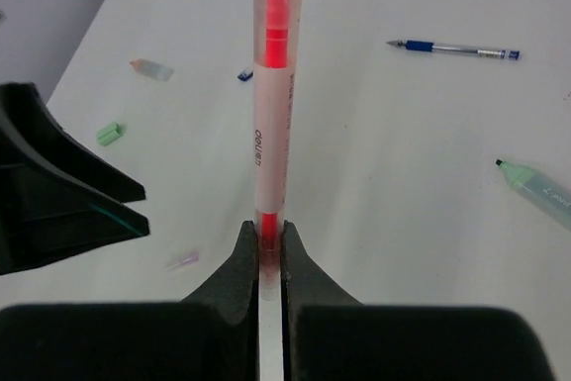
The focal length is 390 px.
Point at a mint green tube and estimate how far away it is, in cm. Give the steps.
Location: (560, 204)
Edge pixels: (541, 210), (558, 184)
Apparent size = √((558 - 541)² + (210 - 184)²) = 31 px
Physical size ≈ 2.4 cm
Depth = focal length · physical size / apparent size = 390 · 2.4 / 31 = 30.2 cm
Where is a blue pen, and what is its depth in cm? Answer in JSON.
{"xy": [418, 46], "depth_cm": 42.9}
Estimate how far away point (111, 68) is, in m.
0.69
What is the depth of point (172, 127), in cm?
55.5
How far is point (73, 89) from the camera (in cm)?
71.3
